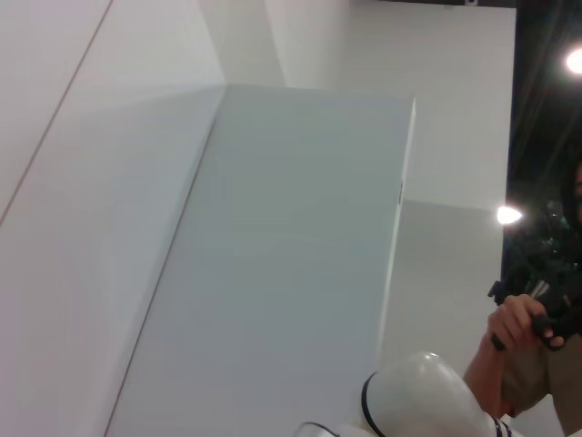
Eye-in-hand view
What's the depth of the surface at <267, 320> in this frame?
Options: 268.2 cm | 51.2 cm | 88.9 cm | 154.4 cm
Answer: 88.9 cm
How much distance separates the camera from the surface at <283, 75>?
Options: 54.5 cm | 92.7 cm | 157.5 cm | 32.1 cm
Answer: 157.5 cm
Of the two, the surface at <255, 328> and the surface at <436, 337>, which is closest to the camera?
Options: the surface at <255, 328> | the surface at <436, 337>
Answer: the surface at <255, 328>
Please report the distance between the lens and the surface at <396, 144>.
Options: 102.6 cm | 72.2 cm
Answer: 102.6 cm
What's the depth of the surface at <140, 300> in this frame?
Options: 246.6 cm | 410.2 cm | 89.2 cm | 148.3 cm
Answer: 89.2 cm
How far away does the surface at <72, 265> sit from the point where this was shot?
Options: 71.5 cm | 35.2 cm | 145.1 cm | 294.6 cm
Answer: 71.5 cm
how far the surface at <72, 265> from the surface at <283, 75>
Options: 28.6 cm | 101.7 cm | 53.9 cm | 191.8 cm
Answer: 101.7 cm
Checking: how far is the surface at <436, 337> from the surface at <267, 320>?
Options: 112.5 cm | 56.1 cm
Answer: 112.5 cm
